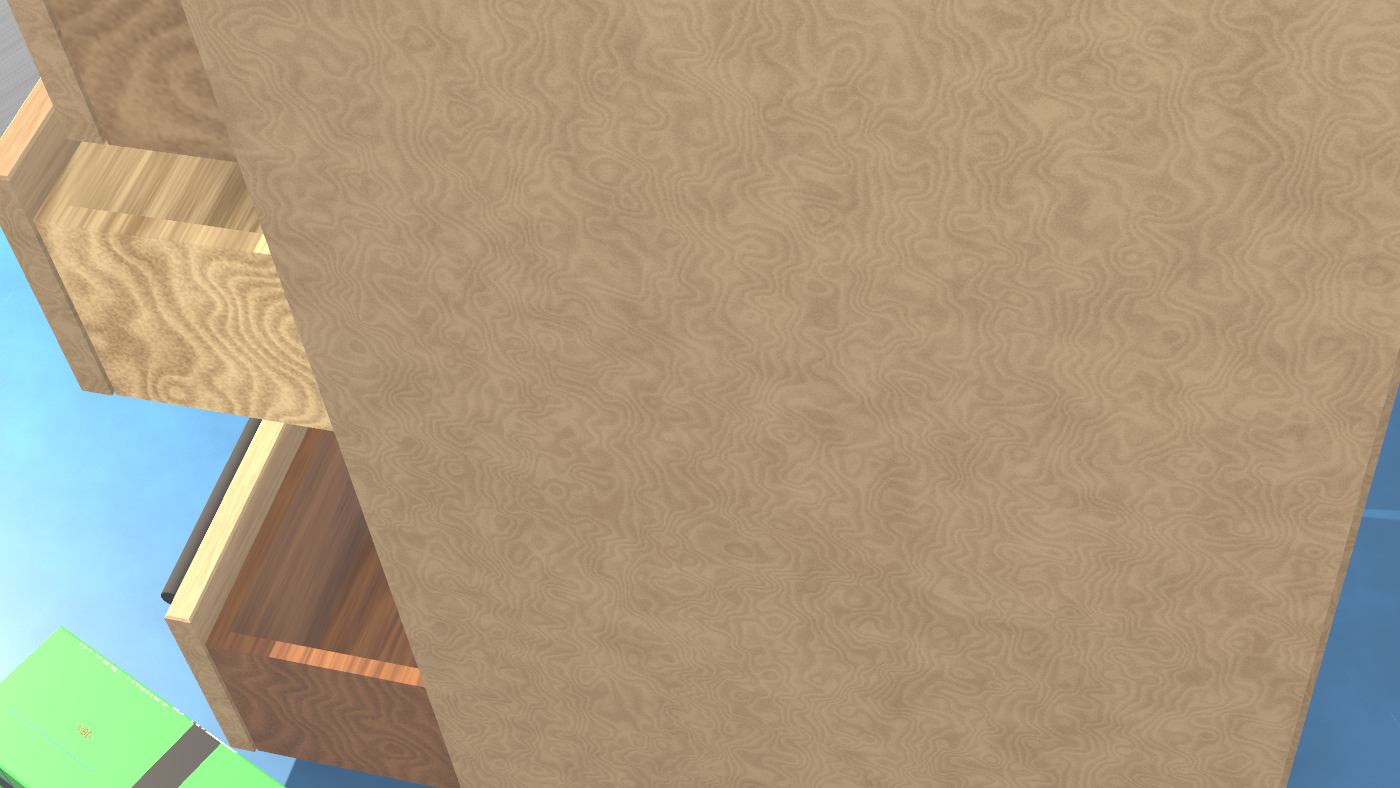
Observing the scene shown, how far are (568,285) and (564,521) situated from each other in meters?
0.119

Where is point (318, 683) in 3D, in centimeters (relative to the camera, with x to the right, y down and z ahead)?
(-16.0, 12.2, 87.6)

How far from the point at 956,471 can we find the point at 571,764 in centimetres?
27.2

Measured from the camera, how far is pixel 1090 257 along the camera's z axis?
0.515m

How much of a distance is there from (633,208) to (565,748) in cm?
31.4

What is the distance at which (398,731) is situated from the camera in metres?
0.892

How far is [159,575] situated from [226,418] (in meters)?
0.100

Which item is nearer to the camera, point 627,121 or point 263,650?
point 627,121

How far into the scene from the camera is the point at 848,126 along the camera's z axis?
0.502m

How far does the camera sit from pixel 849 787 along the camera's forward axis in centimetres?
76.3

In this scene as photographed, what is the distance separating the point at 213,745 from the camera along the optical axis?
73.9cm

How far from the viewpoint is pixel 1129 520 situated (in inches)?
23.38

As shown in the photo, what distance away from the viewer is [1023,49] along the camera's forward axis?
46.9cm

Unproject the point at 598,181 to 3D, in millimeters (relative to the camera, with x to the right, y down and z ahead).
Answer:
(-26, -55, 541)

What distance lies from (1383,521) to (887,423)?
0.492 metres

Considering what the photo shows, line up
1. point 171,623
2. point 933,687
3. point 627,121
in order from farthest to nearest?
1. point 171,623
2. point 933,687
3. point 627,121

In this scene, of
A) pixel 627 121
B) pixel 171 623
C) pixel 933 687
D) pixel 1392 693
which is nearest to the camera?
pixel 627 121

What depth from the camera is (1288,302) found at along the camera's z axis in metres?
0.509

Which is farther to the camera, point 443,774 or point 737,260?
point 443,774

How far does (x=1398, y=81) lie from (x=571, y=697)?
1.356 feet

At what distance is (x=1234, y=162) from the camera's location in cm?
47.9

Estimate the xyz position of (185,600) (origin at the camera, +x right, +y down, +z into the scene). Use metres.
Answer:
(-0.213, 0.086, 0.866)
